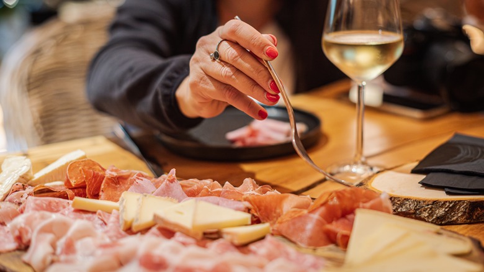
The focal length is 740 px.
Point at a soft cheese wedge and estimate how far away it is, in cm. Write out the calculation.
Position in the image: (200, 217)
Endpoints: (155, 217), (250, 217)
Span in pixels = 250 − 155 = 95 px
True span ≈ 8.3 cm
Depth = focal length × true span / span in pixels = 740 × 8.3 / 95 = 64.7 cm
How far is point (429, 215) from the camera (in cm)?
71.6
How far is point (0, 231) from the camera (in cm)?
68.1
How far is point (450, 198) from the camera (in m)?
0.714
